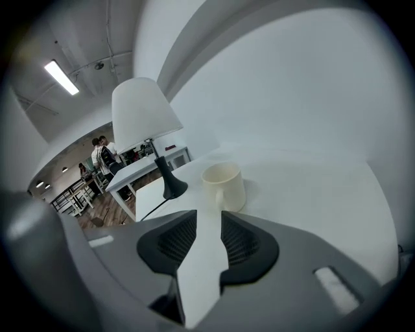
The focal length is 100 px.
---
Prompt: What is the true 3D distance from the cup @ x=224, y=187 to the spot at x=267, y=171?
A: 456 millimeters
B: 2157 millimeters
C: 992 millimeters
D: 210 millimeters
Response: D

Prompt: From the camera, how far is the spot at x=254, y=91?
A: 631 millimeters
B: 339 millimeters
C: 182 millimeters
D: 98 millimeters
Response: B

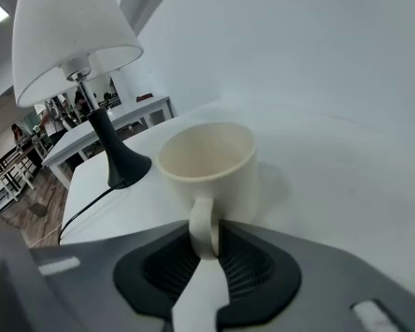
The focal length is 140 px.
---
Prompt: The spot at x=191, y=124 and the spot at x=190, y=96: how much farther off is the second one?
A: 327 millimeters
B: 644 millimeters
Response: A

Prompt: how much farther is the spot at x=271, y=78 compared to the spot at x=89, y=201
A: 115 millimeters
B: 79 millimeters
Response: A

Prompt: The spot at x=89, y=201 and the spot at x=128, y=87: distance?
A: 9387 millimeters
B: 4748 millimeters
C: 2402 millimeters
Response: C

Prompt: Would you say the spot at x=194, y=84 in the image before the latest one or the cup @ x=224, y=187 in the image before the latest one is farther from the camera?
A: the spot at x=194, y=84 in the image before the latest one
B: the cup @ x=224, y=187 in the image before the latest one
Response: A

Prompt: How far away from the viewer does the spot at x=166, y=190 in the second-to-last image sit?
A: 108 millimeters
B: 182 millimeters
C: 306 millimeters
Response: C

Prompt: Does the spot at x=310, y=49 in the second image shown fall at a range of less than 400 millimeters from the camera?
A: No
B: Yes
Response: B

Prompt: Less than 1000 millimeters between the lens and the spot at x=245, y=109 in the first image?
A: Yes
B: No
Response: A

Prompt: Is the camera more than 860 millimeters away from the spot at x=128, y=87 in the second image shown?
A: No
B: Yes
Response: B

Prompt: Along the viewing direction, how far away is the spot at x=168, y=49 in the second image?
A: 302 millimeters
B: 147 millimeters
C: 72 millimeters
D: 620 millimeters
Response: D

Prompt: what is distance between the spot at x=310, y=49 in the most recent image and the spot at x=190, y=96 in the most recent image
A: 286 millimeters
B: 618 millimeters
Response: B

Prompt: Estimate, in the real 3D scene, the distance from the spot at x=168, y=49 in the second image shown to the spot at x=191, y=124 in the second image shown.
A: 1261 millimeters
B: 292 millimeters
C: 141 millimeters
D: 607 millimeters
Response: D

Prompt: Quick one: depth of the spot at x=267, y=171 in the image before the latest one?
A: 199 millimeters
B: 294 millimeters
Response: B

